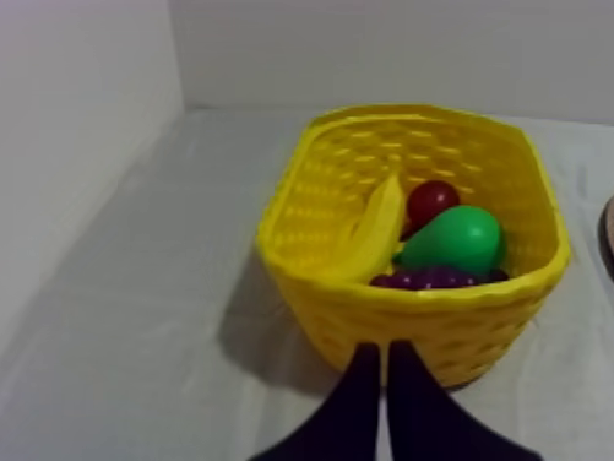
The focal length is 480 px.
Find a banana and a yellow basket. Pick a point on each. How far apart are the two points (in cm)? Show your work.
Banana: at (359, 262), depth ~ 35.8 cm
Yellow basket: at (428, 141), depth ~ 41.1 cm
Offset across the image ~ 11.9 cm
Depth offset = 41.1 - 35.8 = 5.3 cm
Straight-line distance = sqrt(offset across the image**2 + depth offset**2) = sqrt(11.9**2 + 5.3**2) = 13.0 cm
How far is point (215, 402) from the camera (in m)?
0.29
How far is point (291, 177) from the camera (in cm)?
32.7
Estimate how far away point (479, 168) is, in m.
0.40
